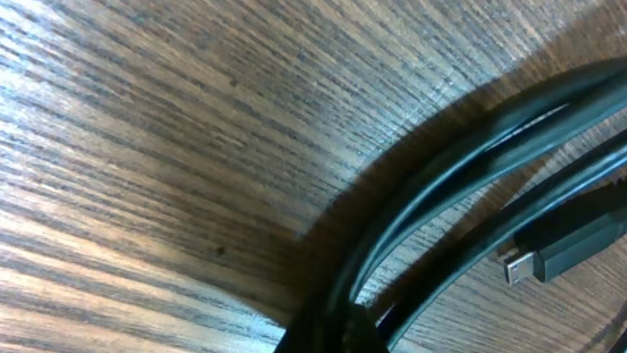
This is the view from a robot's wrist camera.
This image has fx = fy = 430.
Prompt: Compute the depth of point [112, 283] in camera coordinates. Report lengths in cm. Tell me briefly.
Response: Around 8cm.

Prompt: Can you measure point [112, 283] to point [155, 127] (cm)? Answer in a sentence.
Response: That's roughly 3cm.

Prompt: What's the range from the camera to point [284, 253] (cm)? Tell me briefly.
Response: Around 8cm.

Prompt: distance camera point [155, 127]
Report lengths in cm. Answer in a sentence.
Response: It's about 6cm away.

